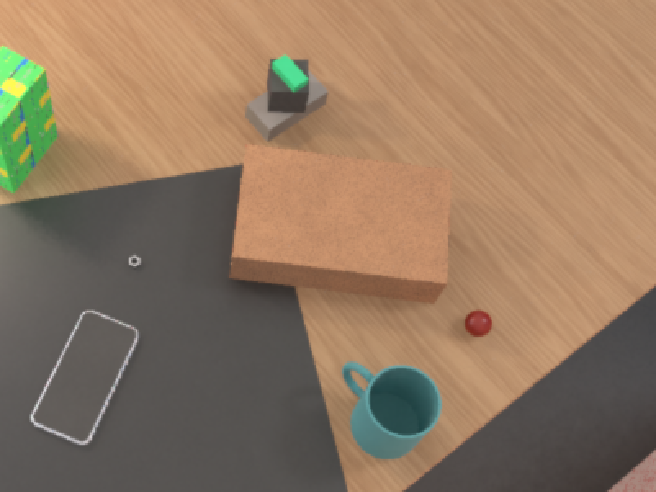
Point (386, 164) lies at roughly 1.3 metres from the camera.
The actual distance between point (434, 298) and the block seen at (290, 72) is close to 0.3 metres.
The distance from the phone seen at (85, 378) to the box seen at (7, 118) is 0.3 metres.
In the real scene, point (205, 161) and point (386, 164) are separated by 0.2 metres, point to point.
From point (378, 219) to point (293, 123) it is 0.2 metres.
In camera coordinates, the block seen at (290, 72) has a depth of 1.3 metres.
